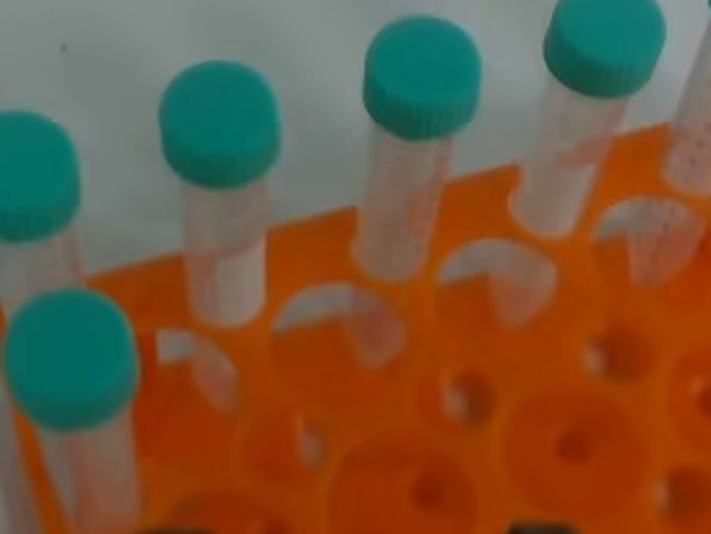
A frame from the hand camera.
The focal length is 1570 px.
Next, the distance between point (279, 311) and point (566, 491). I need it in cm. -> 6.8 centimetres.
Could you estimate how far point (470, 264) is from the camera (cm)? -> 34.7 centimetres.
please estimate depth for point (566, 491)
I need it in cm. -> 31.4 centimetres.
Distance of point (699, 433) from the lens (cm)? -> 33.8 centimetres.
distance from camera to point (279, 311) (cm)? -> 32.2 centimetres.
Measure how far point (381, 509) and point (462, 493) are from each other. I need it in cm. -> 1.6 centimetres.
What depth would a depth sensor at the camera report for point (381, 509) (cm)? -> 30.9 centimetres.
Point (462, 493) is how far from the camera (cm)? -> 30.9 centimetres.
